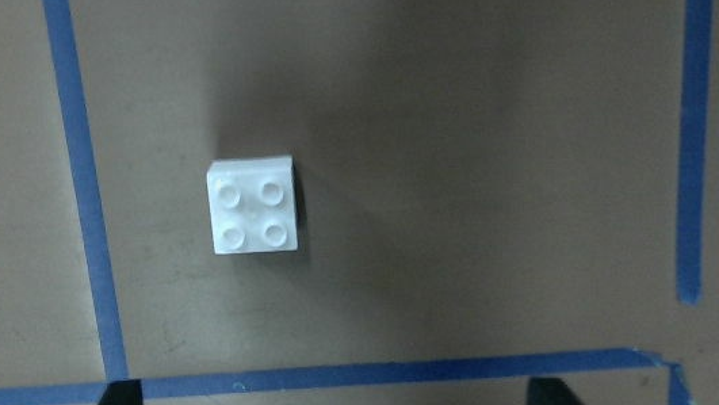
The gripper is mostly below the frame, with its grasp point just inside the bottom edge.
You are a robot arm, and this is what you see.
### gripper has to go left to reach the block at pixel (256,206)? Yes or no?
Yes

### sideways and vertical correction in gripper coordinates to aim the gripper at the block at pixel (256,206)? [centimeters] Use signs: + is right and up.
(-2.5, 3.2)

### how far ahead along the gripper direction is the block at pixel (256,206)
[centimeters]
7.8

